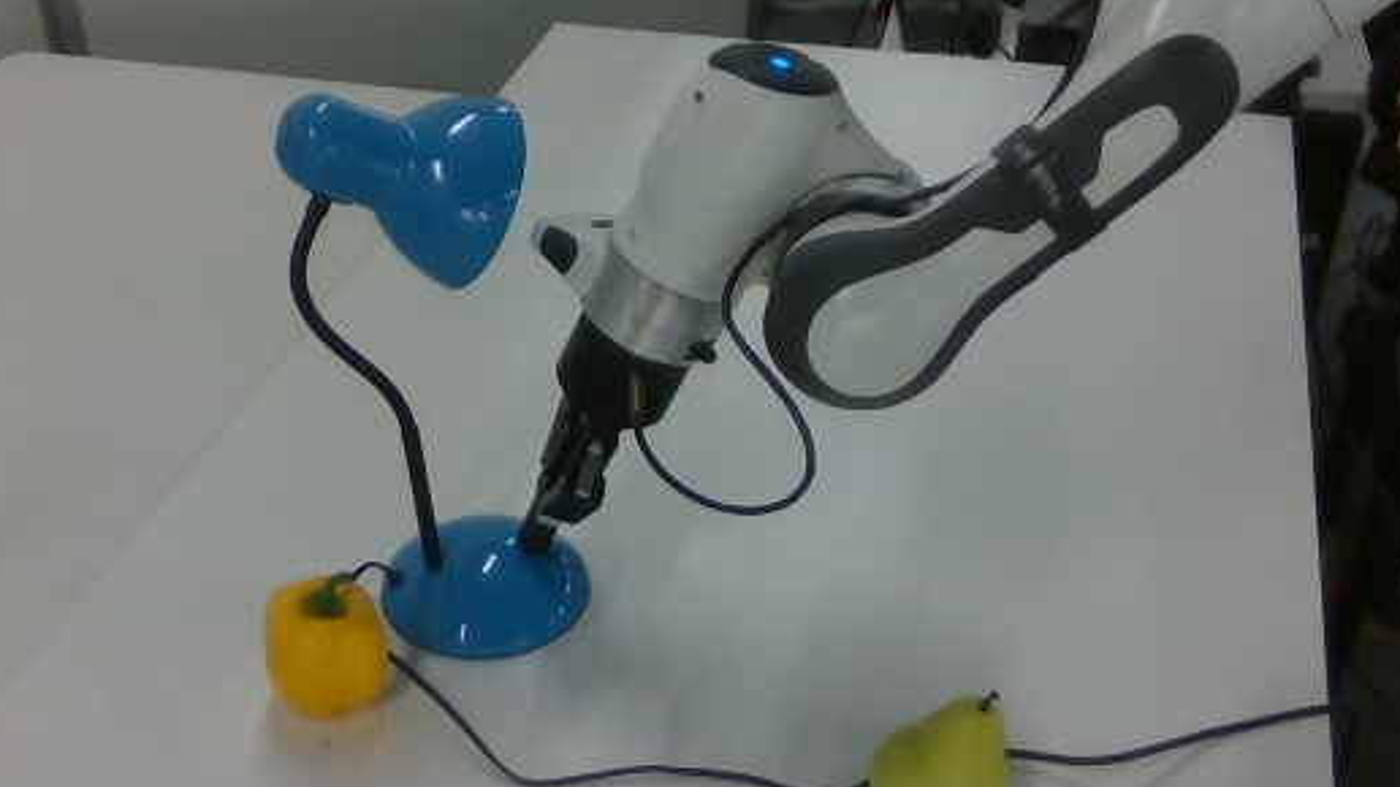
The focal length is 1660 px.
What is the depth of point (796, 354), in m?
0.863
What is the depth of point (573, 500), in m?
0.999
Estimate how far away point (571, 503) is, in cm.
100.4
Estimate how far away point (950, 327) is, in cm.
84.5
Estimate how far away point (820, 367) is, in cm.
85.7
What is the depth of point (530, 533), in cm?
107.3
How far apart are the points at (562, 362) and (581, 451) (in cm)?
5.6
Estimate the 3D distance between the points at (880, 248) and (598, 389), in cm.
21.2
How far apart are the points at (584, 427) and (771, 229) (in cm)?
16.9
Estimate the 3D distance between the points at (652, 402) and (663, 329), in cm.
5.9
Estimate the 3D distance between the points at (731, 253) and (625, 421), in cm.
12.8
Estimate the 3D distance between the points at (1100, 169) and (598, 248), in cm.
28.5
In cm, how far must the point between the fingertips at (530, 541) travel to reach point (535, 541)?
1.6
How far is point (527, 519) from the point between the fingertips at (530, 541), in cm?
2.5
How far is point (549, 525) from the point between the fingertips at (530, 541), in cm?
3.1
